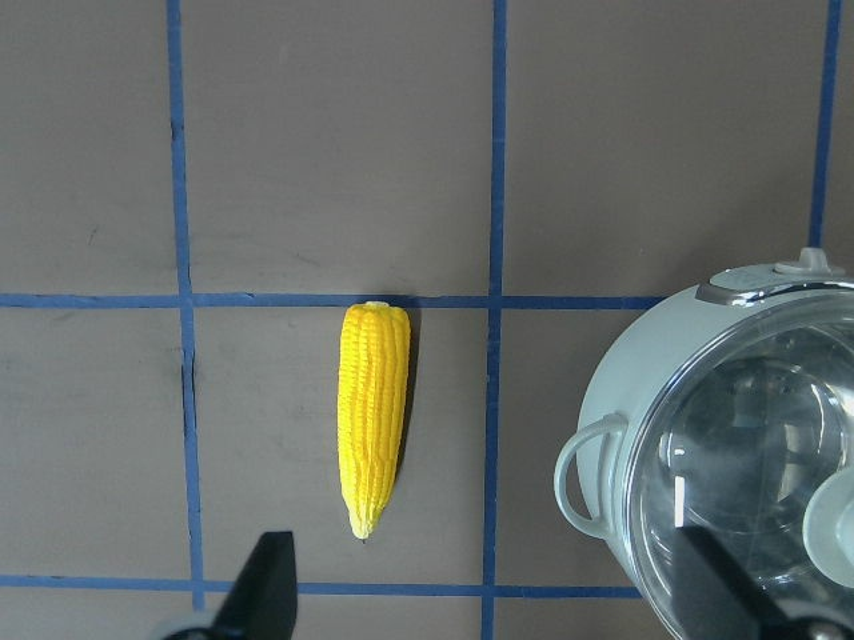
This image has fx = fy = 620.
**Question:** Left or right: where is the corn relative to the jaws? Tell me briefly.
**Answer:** That's left.

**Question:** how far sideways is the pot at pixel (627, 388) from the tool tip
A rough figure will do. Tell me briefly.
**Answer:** My estimate is 4 in right.

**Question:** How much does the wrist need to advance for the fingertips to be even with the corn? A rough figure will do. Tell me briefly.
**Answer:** 11 in from the fingertips.

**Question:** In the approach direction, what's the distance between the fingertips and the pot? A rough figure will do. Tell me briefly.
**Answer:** The pot: 9 in.

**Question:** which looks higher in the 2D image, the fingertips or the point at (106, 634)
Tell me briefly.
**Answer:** The fingertips are higher in the 2D image.

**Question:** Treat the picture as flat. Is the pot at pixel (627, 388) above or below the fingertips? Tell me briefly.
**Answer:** The pot at pixel (627, 388) appears above the fingertips in the picture.

